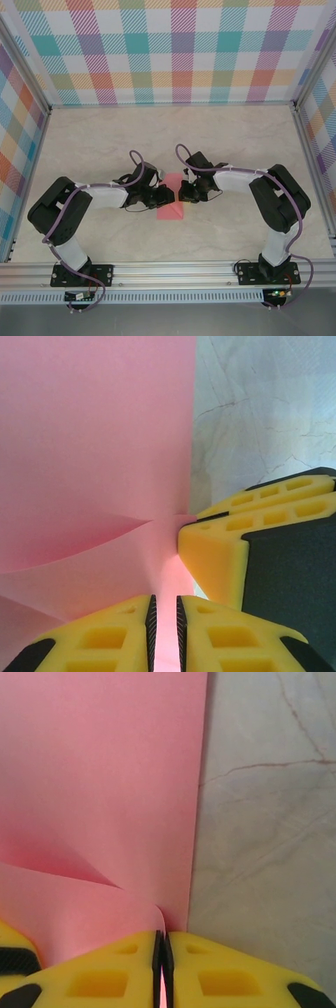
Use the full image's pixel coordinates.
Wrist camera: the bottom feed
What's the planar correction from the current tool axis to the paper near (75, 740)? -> Left by 0.9 in / up by 2.1 in.
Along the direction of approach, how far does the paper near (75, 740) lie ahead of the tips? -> About 0.6 in.
